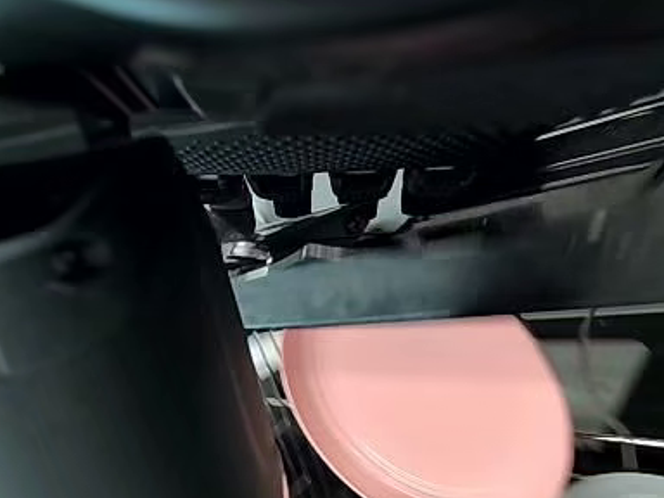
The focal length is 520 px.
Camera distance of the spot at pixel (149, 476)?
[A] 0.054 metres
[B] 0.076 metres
A
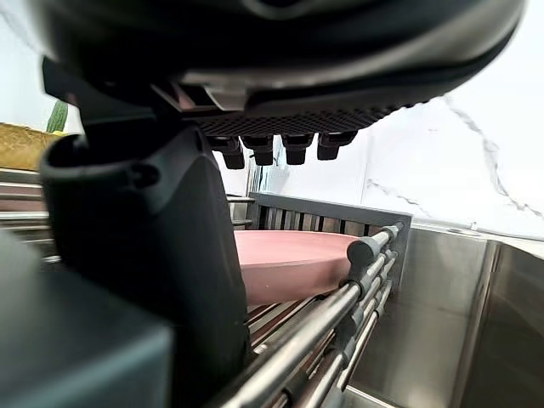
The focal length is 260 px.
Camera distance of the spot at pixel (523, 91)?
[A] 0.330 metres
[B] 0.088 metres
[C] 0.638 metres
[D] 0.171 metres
A
